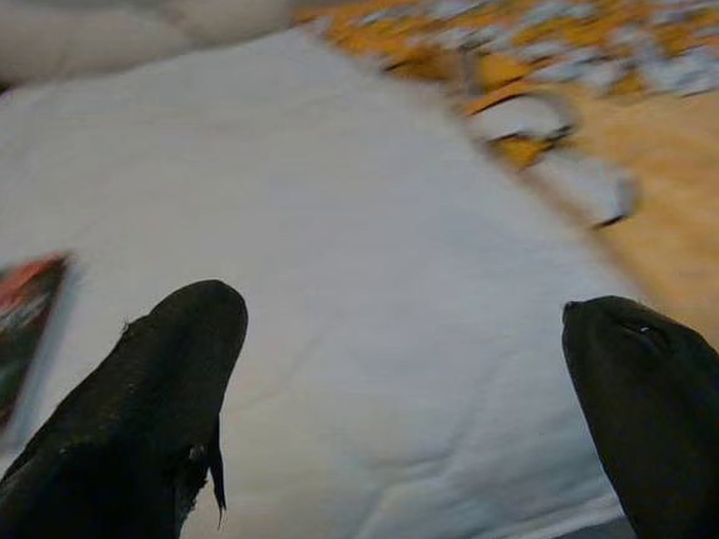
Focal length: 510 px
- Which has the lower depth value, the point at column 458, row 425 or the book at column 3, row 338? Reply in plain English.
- Of the two, the point at column 458, row 425 and the book at column 3, row 338, the one nearest the camera is the point at column 458, row 425.
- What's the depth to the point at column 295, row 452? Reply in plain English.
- Relative to the camera, the point at column 295, row 452 sits at a depth of 31.7 centimetres.
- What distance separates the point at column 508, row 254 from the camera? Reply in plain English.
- The camera sees the point at column 508, row 254 at a depth of 43.2 centimetres.
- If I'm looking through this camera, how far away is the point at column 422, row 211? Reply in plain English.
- Relative to the camera, the point at column 422, row 211 sits at a depth of 50.0 centimetres.
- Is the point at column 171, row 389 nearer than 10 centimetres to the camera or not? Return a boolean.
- true
